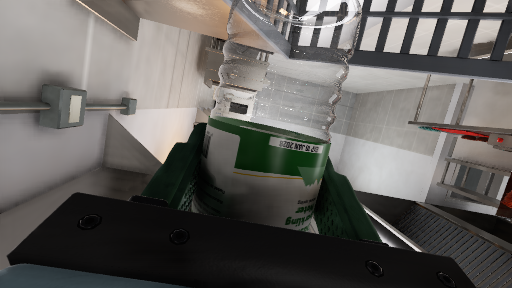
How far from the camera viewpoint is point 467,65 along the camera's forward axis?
0.30 meters

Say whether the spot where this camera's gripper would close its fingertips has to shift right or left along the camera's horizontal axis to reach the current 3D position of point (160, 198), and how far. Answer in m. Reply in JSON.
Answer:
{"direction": "left", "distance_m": 0.036}

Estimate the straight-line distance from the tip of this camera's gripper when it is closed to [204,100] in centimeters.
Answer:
393.2

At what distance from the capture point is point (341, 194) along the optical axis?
0.356 ft

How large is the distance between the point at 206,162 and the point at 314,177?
0.163 feet

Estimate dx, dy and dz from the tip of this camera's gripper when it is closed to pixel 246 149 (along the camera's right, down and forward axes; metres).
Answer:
(-0.006, 0.000, -0.057)

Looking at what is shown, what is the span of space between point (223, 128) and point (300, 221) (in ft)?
0.18

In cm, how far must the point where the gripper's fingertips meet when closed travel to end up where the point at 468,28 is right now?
33.9

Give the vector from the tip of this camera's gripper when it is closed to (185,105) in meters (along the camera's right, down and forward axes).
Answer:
(-0.706, -0.387, 2.184)

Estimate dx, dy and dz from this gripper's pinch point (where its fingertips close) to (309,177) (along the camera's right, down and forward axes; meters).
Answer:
(0.021, 0.012, -0.050)

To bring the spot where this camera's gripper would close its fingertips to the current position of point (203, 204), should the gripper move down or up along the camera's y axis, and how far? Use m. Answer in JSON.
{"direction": "down", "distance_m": 0.025}

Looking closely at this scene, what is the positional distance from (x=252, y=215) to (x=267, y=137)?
0.03 meters

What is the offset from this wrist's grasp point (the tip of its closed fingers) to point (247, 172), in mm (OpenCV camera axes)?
(-6, 9, -57)

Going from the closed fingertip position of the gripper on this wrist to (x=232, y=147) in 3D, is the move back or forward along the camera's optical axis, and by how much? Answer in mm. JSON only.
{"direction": "back", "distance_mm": 55}

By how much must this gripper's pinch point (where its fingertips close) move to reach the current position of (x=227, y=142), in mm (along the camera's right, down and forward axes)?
(-14, -3, -54)

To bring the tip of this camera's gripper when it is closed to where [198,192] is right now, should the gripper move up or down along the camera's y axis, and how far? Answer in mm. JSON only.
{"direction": "down", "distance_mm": 21}

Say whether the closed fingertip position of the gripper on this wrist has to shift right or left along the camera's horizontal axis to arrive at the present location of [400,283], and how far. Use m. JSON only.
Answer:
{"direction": "right", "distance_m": 0.034}

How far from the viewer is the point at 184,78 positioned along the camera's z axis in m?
2.04

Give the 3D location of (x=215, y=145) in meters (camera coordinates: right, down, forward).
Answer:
(-0.018, 0.001, 0.104)

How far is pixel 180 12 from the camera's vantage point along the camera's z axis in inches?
29.73
